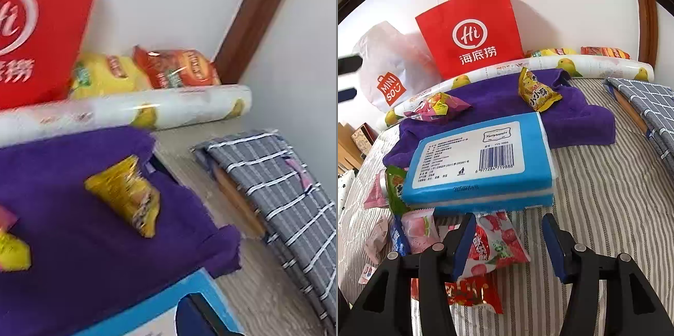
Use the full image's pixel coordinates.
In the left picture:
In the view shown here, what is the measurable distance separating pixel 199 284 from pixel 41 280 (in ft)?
0.457

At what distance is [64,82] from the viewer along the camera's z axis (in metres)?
0.407

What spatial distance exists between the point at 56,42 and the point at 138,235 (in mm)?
229

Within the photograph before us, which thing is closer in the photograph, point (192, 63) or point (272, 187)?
point (272, 187)

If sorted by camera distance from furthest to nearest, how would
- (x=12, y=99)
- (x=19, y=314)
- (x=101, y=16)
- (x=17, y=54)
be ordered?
(x=101, y=16)
(x=12, y=99)
(x=17, y=54)
(x=19, y=314)

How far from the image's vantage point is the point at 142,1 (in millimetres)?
544

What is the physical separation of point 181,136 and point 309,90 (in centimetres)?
34.3

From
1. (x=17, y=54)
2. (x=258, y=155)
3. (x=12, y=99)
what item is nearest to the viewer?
(x=17, y=54)

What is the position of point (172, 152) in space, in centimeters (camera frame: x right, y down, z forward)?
(0.8, -2.4, 51.8)

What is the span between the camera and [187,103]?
533mm

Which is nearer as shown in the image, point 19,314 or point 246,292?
point 19,314

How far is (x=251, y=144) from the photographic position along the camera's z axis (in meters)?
0.573

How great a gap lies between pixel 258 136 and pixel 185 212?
27.1 cm

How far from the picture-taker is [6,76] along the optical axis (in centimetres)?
34.1

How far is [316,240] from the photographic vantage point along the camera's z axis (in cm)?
49.2

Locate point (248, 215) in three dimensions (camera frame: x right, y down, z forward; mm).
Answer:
(115, 62, 477)

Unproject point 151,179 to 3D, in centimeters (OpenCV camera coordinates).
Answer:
(-2.0, 1.4, 42.5)

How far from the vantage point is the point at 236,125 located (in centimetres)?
67.4

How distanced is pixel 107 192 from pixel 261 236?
232 mm

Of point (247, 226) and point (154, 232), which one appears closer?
point (154, 232)

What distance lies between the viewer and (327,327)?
400 millimetres

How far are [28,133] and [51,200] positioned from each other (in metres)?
0.077

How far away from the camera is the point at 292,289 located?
1.411 feet
